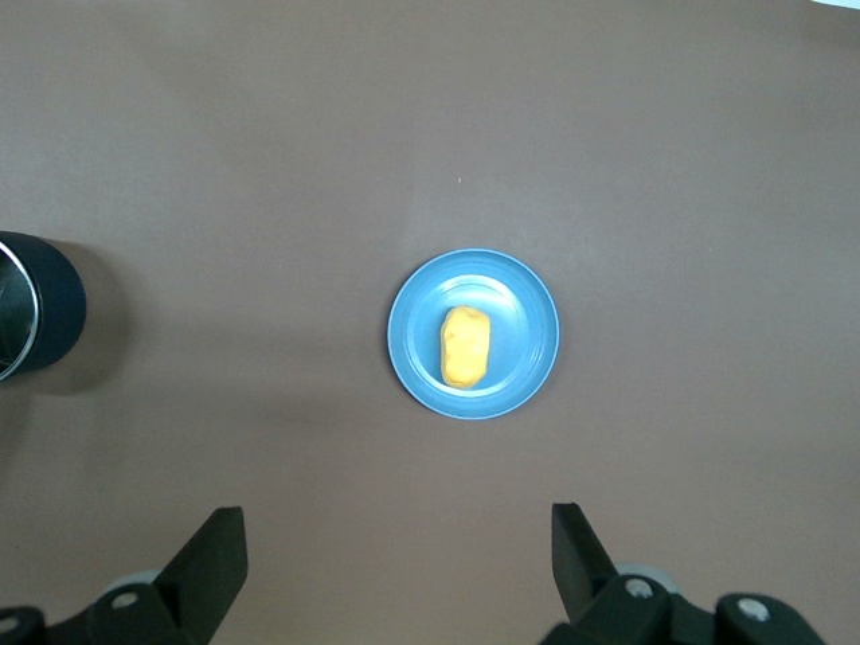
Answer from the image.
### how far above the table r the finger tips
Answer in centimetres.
The drop is 45.3 centimeters.

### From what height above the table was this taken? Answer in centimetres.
The camera is at 61.2 centimeters.

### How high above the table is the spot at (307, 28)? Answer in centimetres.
Its height is 0.0 centimeters.

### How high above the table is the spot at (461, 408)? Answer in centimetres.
Its height is 1.6 centimeters.

